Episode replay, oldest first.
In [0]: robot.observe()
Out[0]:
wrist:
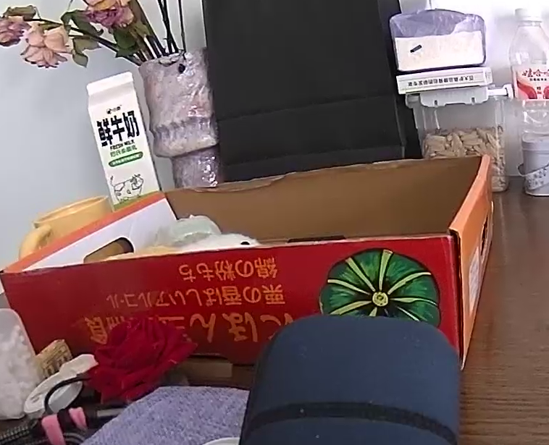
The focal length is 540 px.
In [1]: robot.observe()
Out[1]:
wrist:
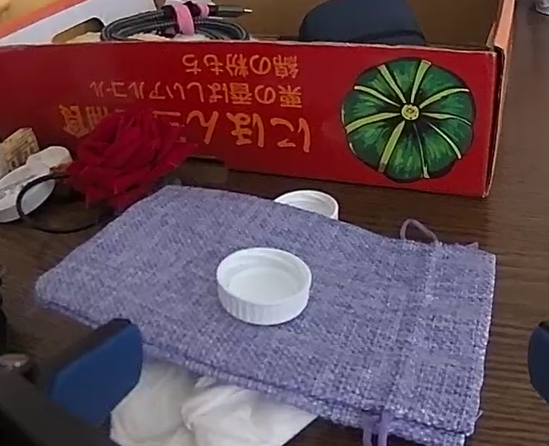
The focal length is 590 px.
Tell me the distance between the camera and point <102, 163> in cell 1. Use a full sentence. The distance between the camera and point <102, 163> in cell 1 comes out to 26.1 cm.
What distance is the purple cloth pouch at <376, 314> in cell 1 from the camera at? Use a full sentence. The distance between the camera and the purple cloth pouch at <376, 314> in cell 1 comes out to 18.9 cm.
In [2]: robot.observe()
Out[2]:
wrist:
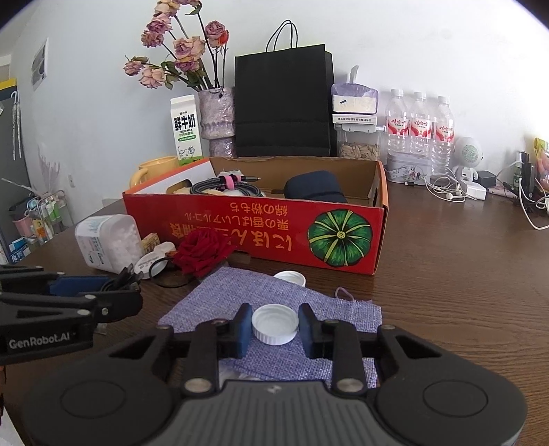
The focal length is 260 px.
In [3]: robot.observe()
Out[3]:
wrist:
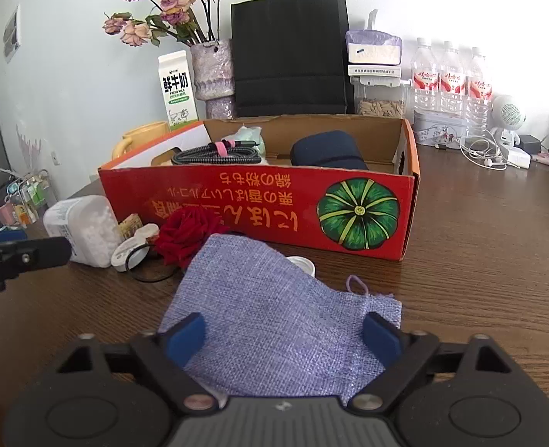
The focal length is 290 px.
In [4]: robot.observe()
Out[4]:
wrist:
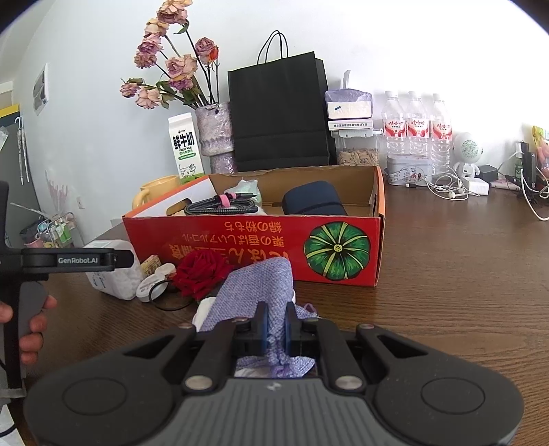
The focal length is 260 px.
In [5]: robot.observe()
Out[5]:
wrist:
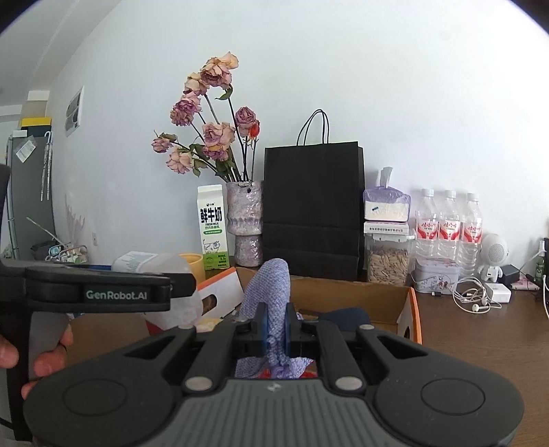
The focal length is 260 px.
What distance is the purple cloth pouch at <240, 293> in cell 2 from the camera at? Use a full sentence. The purple cloth pouch at <240, 293> in cell 2 lies at roughly 18.7 cm from the camera.
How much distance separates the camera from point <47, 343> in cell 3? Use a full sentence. In camera coordinates, point <47, 343> in cell 3 has a depth of 16.1 cm.
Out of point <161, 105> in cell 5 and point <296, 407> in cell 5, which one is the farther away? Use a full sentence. Checking point <161, 105> in cell 5 against point <296, 407> in cell 5, the farther from the camera turns out to be point <161, 105> in cell 5.
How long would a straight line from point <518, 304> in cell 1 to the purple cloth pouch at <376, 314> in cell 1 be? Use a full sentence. The Euclidean distance from point <518, 304> in cell 1 to the purple cloth pouch at <376, 314> in cell 1 measures 5.6 cm.
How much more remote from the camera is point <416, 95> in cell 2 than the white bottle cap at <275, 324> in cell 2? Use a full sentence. The range offset of point <416, 95> in cell 2 beyond the white bottle cap at <275, 324> in cell 2 is 37.5 cm.
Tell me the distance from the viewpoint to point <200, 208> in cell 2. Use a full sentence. In camera coordinates, point <200, 208> in cell 2 has a depth of 26.9 cm.
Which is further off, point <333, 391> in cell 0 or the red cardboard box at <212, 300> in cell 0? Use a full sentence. Seen from the camera, of point <333, 391> in cell 0 and the red cardboard box at <212, 300> in cell 0 the further one is the red cardboard box at <212, 300> in cell 0.
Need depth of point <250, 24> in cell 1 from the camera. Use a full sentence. Measured from the camera, point <250, 24> in cell 1 is 49.4 cm away.
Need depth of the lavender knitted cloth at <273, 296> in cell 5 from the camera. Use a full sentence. Seen from the camera, the lavender knitted cloth at <273, 296> in cell 5 lies at a depth of 14.3 cm.
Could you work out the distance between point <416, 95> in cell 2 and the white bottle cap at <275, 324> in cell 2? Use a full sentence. Going straight from point <416, 95> in cell 2 to the white bottle cap at <275, 324> in cell 2 covers 65.2 cm.
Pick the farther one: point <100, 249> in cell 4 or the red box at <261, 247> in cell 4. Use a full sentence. As for point <100, 249> in cell 4 and the red box at <261, 247> in cell 4, the farther away is the red box at <261, 247> in cell 4.
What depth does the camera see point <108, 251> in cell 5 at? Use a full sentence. From where the picture was taken, point <108, 251> in cell 5 is about 133.2 cm away.
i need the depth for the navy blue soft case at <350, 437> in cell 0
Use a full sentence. The camera is separated from the navy blue soft case at <350, 437> in cell 0 by 11.1 cm.
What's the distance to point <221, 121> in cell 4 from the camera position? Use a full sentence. The estimated depth of point <221, 121> in cell 4 from the camera is 62.6 cm.
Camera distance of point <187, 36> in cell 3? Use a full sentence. As far as I can tell, point <187, 36> in cell 3 is 57.4 cm from the camera.
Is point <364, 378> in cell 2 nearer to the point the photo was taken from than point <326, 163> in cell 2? Yes
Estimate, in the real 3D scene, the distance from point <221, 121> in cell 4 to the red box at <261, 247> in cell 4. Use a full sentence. Measured in 3D, the distance from point <221, 121> in cell 4 to the red box at <261, 247> in cell 4 is 53.0 cm.
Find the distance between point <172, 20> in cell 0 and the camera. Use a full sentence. The photo places point <172, 20> in cell 0 at a depth of 80.5 cm.
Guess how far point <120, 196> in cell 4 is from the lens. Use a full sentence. The distance between the camera and point <120, 196> in cell 4 comes out to 111.1 cm.
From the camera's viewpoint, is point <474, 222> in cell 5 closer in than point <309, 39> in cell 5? Yes
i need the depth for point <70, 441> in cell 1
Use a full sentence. The distance between the lens and point <70, 441> in cell 1 is 6.9 cm.
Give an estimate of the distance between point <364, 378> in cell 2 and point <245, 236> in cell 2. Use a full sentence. The Euclidean distance from point <364, 378> in cell 2 to point <245, 236> in cell 2 measures 21.7 cm.
